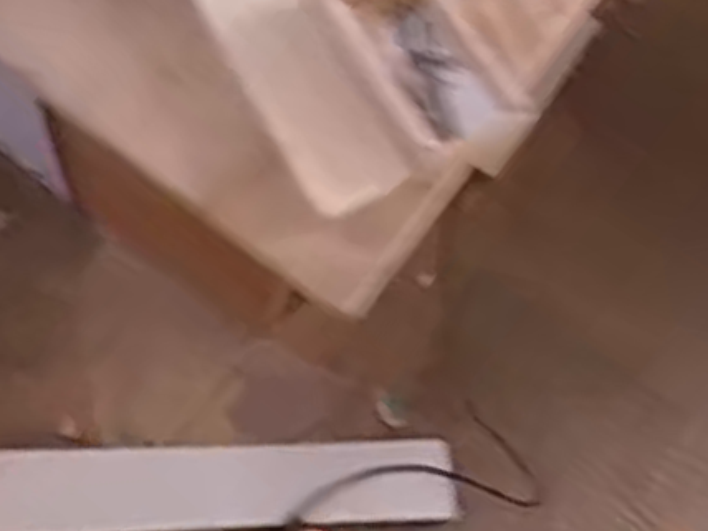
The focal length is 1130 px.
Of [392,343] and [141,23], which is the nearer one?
[141,23]

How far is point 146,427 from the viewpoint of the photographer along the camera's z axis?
1.420 metres

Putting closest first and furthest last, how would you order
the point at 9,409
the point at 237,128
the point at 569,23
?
the point at 237,128 → the point at 569,23 → the point at 9,409

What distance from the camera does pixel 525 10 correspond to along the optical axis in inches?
32.22

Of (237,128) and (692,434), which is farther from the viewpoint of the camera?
(692,434)

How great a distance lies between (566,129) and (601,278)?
0.205 meters

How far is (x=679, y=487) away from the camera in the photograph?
4.742 ft

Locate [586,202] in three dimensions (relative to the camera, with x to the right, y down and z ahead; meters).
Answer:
(0.301, -0.085, 1.527)

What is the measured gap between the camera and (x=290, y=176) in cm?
73.1

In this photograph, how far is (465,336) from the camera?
1.463 meters

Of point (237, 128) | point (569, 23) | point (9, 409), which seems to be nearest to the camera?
point (237, 128)

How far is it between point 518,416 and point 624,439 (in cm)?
13.4

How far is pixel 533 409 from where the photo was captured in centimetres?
143.7

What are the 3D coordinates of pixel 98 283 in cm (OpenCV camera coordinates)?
(-33.7, 2.5, 146.3)

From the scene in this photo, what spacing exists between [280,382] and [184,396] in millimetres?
124

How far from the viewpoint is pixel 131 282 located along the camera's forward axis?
146.9cm

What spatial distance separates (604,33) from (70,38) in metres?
1.012

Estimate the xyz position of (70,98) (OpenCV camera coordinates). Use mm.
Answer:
(-193, -113, 744)

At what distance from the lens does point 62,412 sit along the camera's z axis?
1400mm

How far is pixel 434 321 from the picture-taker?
4.803ft

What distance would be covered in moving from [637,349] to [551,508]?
23.8cm

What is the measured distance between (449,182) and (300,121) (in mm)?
106
